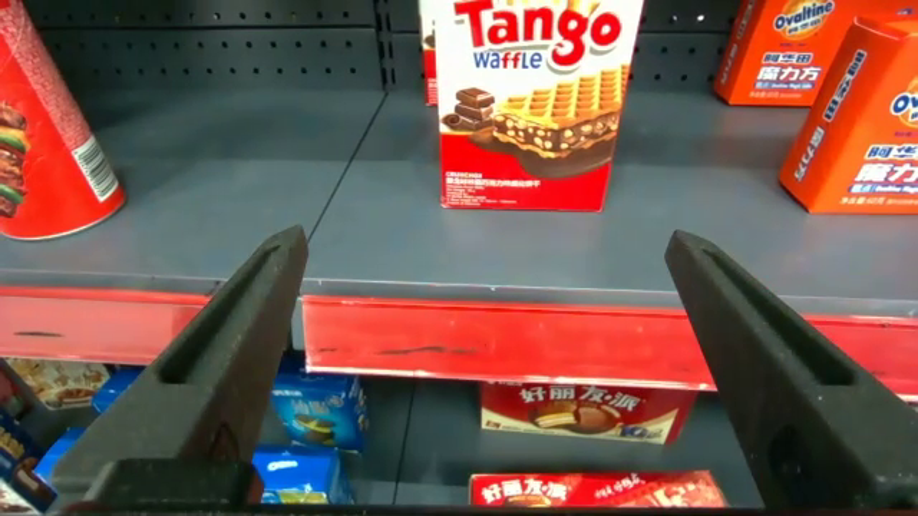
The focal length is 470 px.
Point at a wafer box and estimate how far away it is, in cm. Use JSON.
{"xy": [789, 30], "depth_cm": 37.2}
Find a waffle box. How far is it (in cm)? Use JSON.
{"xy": [534, 55], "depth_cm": 23.3}
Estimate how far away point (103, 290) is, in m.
0.249
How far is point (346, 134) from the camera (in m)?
0.377
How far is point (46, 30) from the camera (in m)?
0.463
